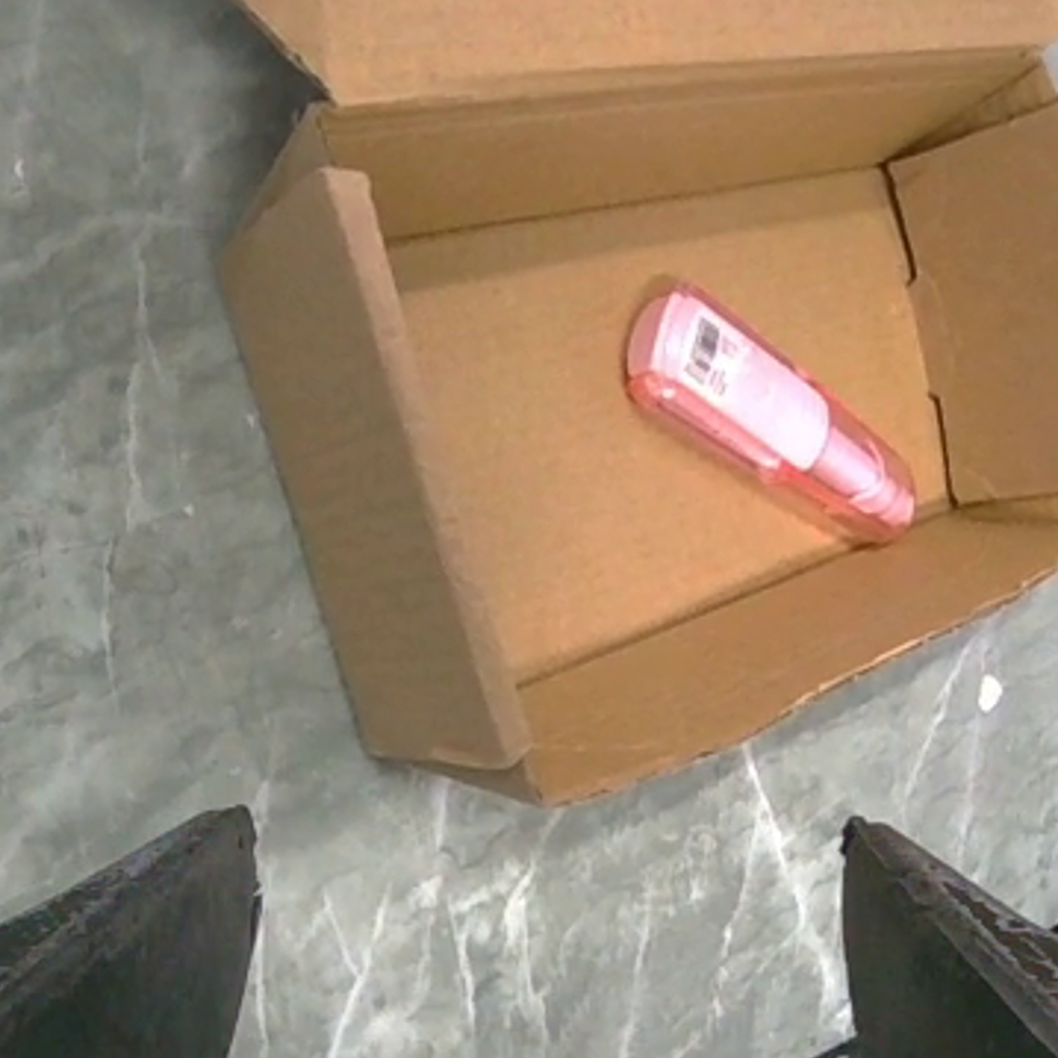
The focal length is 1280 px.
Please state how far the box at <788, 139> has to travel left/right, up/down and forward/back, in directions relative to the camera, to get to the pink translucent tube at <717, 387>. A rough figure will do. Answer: 0.02 metres left, 0.05 metres down, 0.00 metres back
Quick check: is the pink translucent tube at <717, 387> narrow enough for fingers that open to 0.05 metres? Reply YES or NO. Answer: YES
